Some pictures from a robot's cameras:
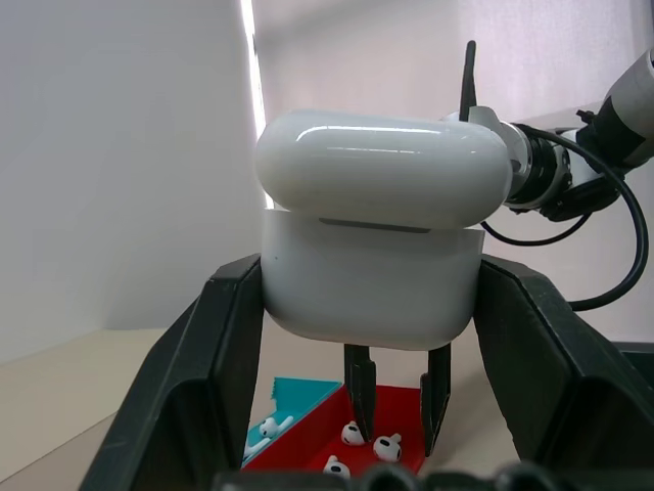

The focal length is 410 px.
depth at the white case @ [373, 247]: 87 mm
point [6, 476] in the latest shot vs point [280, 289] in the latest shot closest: point [280, 289] in the latest shot
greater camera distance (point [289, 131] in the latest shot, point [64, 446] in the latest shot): point [64, 446] in the latest shot
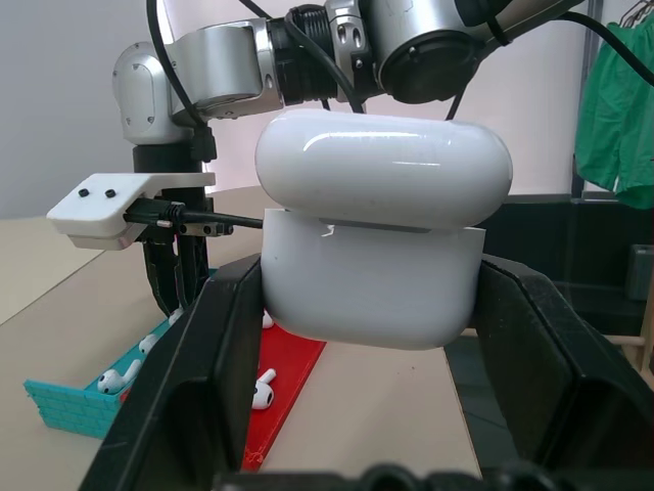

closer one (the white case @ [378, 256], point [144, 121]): the white case @ [378, 256]
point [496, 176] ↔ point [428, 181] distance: 13 mm
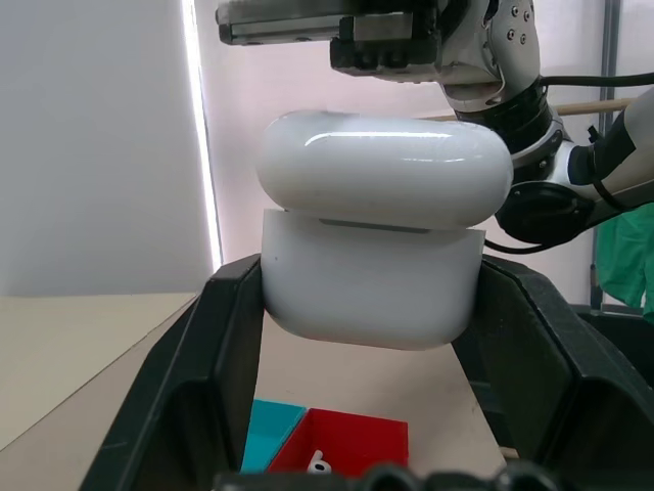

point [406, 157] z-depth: 75 mm
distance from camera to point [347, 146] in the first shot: 73 mm
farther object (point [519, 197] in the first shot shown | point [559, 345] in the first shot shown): point [519, 197] in the first shot shown
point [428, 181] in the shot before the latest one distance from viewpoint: 74 mm
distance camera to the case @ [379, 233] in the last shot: 87 mm
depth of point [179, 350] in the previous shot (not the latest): 64 mm
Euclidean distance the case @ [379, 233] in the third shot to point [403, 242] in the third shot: 5 mm
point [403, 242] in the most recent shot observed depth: 87 mm
